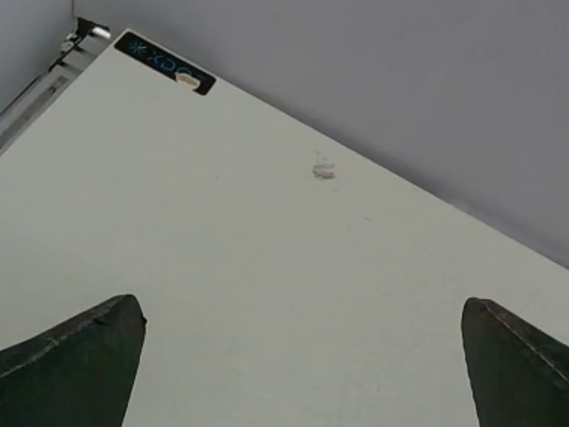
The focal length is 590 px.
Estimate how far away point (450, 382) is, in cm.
57.5
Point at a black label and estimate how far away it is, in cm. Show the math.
Location: (163, 62)
Endpoints: (121, 39), (210, 86)
Apparent size = sqrt((210 - 121)^2 + (86 - 39)^2) = 101 px
Physical size: about 10.8 cm
Distance from the camera = focal length * physical size / apparent size = 590 * 10.8 / 101 = 63.1 cm
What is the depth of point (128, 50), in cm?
63.9
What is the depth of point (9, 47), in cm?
55.6
